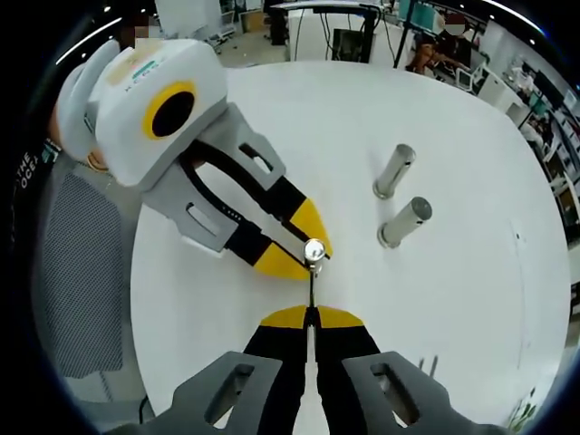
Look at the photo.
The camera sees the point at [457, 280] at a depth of 15.4 cm.
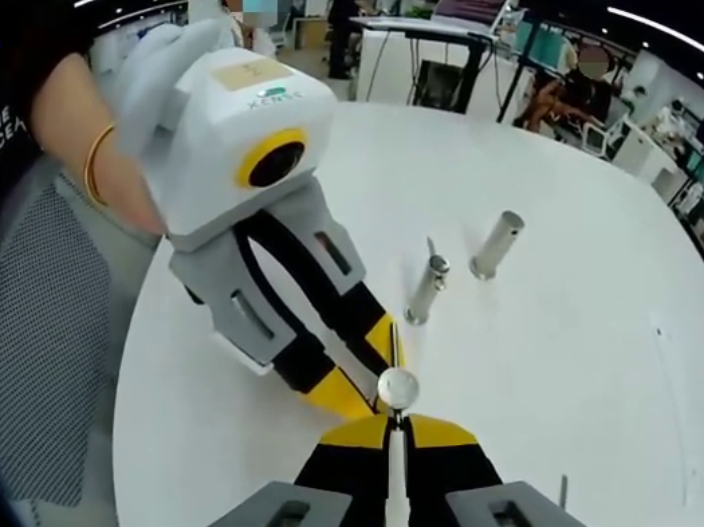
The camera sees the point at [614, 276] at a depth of 24.5 cm.
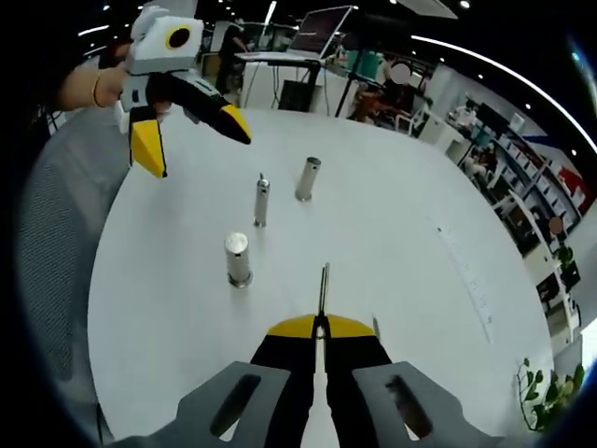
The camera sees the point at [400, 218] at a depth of 32.8 cm.
